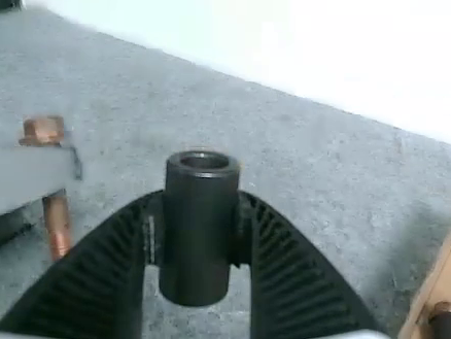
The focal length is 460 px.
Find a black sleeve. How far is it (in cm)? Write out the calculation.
Position in the image: (199, 229)
Endpoints: (191, 306), (202, 150)
Size in the image = √((202 − 191)² + (306 − 150)²) = 156 px
True size ≈ 4.1 cm
Depth = focal length × true size / size in the image = 460 × 4.1 / 156 = 12.1 cm
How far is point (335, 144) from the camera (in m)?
0.430
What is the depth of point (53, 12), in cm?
71.1
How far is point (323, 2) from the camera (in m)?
0.469
